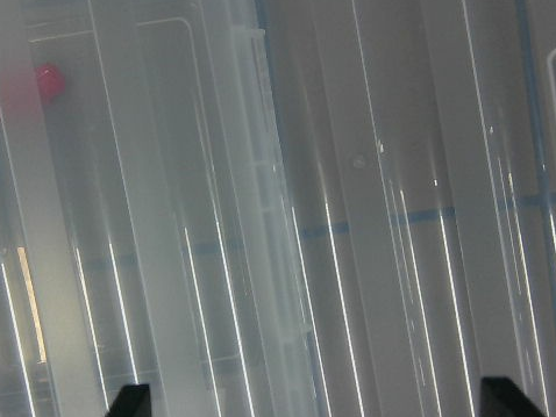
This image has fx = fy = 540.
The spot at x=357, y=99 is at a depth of 49cm.
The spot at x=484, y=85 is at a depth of 49cm.
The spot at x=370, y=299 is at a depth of 50cm.
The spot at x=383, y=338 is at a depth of 51cm.
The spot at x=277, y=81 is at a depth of 48cm.
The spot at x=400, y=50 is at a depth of 49cm.
